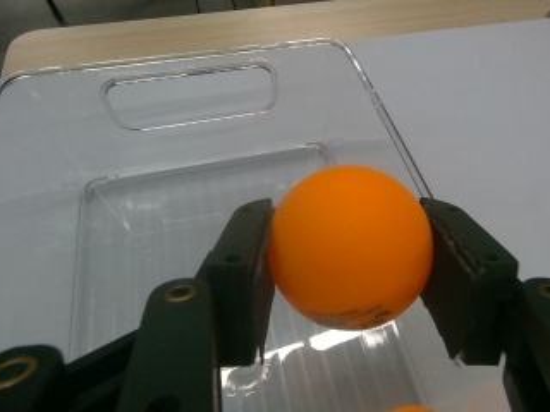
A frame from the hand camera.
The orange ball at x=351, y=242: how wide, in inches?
Somewhere near 1.3 in.
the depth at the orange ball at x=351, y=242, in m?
Around 0.067 m.
